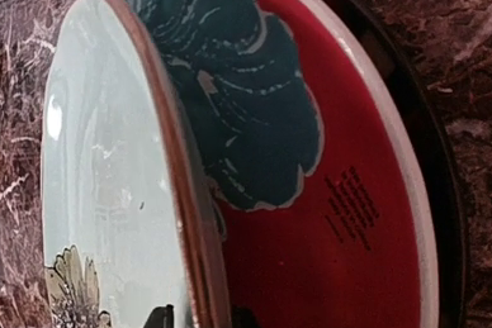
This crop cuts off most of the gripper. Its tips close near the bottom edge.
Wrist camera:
The left-right offset of the plate seen at (131, 239) with respect to the end effector is 27 mm to the left.
Looking down the gripper's axis, the fingertips are behind the plate seen at (131, 239) by 60 mm.
